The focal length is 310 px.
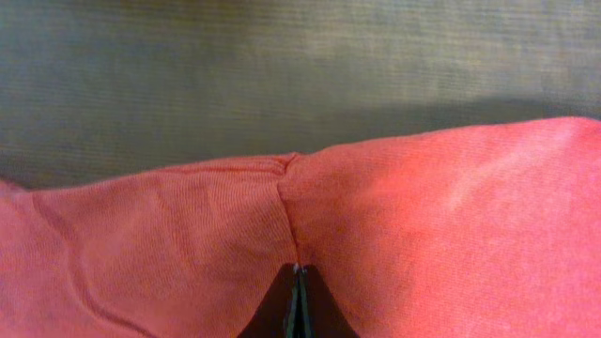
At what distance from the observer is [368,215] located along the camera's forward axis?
11.1cm

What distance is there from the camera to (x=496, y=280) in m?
0.110

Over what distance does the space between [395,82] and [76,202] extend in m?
0.127

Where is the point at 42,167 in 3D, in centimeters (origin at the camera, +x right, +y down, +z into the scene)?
(-10.1, 0.0, 12.0)

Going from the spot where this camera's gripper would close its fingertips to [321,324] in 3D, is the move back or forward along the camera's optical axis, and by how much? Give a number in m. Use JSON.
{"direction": "back", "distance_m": 0.037}

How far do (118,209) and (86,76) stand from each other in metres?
0.057

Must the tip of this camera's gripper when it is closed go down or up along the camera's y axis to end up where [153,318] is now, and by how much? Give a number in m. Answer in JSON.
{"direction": "down", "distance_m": 0.021}

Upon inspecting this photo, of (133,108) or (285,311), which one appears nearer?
(285,311)

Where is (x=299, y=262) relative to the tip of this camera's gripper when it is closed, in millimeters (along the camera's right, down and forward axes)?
(1, 0, 17)

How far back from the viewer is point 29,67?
0.415ft

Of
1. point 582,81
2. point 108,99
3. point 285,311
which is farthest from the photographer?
point 108,99

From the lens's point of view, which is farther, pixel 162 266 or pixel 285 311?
pixel 162 266

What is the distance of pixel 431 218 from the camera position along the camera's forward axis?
0.364 ft

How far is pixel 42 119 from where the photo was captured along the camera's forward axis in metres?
0.123

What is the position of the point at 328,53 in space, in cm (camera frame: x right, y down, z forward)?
(1.1, -4.1, 11.0)

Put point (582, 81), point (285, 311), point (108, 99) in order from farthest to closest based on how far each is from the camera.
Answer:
point (108, 99)
point (582, 81)
point (285, 311)

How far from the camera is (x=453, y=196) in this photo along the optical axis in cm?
11.0

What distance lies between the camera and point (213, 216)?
10.9 centimetres

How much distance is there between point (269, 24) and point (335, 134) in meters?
0.049

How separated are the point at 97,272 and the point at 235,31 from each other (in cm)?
10.4

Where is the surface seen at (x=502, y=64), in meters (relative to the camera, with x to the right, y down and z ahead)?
(0.069, -0.035, 0.102)

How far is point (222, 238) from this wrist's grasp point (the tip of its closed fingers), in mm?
32

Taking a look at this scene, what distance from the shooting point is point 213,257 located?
0.110 metres

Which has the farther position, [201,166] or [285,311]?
[201,166]

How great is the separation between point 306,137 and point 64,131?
0.319 ft

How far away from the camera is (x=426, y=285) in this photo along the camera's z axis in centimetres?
11.1
